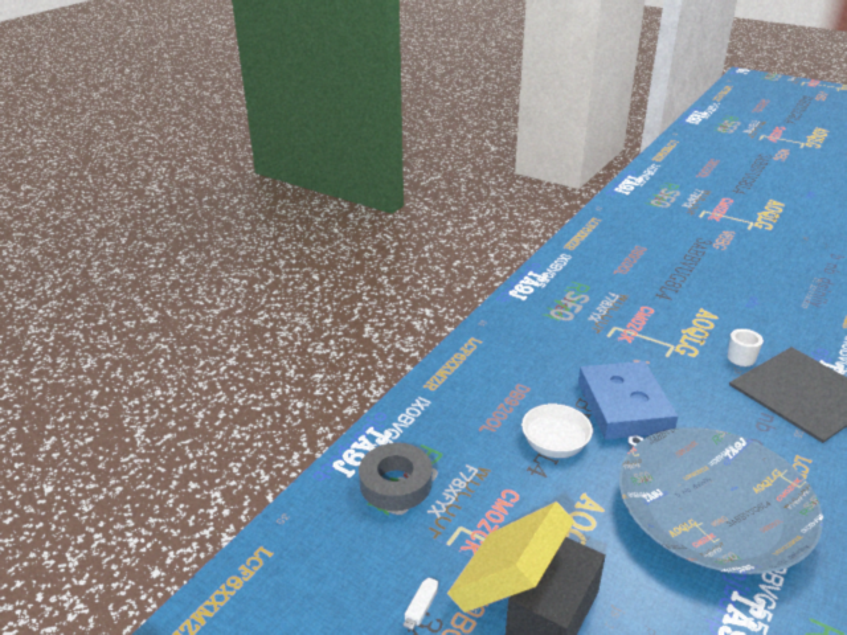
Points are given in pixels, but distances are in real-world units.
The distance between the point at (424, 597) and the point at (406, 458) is 13.8 centimeters.
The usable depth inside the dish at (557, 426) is 1.0 centimeters.
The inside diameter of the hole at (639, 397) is 1.8 centimeters.
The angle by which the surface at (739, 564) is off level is 32 deg.
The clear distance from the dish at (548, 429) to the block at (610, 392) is 1.3 centimeters.
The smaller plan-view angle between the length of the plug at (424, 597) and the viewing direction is 25 deg.
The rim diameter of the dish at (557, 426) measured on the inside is 6.2 centimeters.
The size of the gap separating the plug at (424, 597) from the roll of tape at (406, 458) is 7.7 centimeters.
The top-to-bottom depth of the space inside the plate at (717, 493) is 1.6 centimeters.
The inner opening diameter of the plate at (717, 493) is 15.8 centimeters.
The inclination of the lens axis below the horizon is 34 deg.
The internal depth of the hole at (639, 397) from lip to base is 0.4 centimeters.
